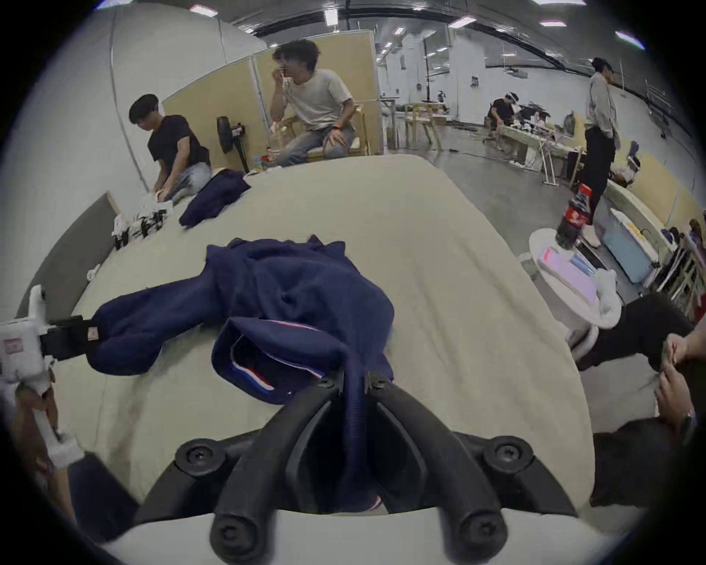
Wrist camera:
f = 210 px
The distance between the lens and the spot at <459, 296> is 26.6 centimeters.
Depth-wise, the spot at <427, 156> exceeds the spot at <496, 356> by 208.5 centimeters.
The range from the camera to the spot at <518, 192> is 149.2 centimeters.
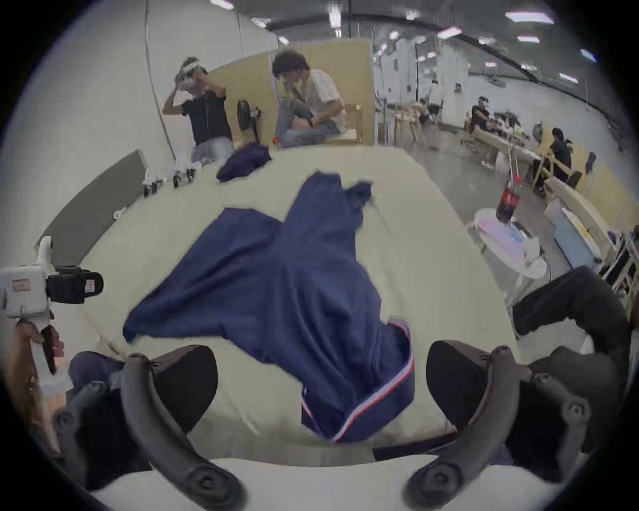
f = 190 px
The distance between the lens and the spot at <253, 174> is 75.7 centimeters.
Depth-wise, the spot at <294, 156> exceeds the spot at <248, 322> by 60.1 centimeters.
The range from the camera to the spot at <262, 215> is 48.2 centimeters.
